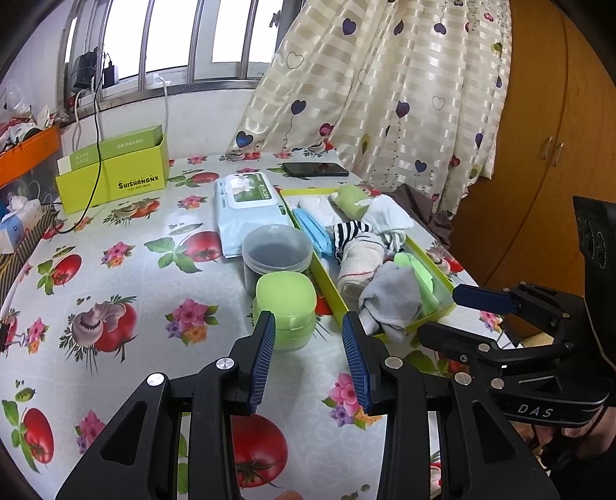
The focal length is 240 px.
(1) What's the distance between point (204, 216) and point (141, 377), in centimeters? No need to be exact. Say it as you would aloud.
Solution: twenty-seven centimetres
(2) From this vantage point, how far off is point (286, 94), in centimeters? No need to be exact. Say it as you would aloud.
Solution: fifty-one centimetres
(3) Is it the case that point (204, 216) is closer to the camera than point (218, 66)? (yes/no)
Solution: yes
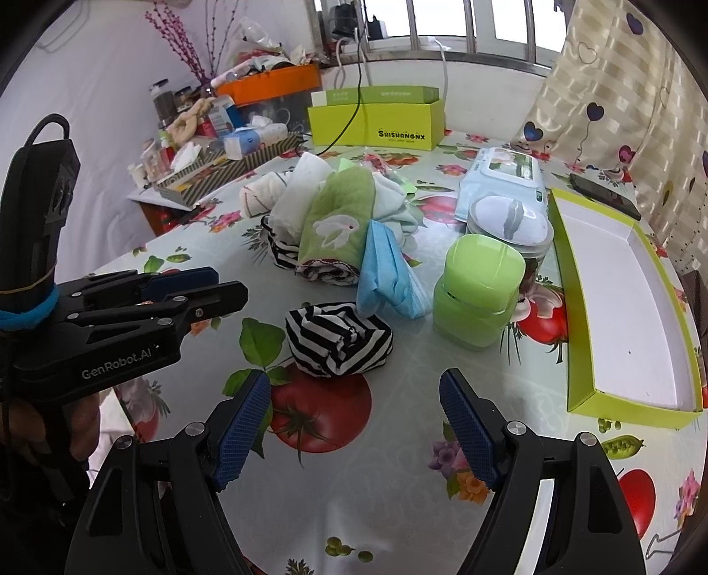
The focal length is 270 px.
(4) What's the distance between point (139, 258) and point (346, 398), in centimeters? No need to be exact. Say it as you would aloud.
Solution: thirty-seven centimetres
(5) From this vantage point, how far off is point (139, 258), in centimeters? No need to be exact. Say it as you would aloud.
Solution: thirty-one centimetres
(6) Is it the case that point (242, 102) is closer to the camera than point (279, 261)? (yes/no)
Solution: no
